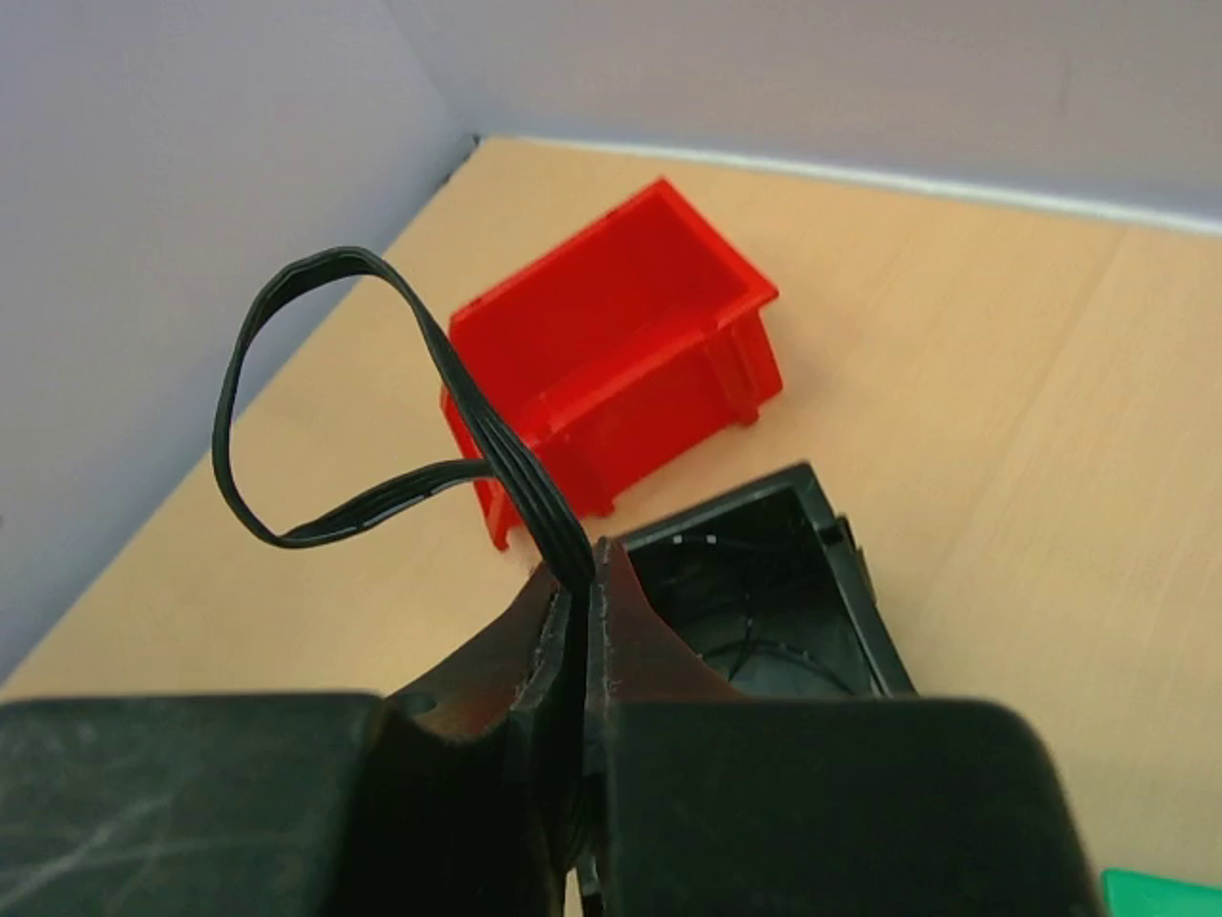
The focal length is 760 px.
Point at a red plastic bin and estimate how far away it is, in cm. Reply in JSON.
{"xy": [621, 348], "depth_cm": 45.6}
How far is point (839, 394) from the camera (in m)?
0.38
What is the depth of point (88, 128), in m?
0.50
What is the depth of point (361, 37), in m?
0.60
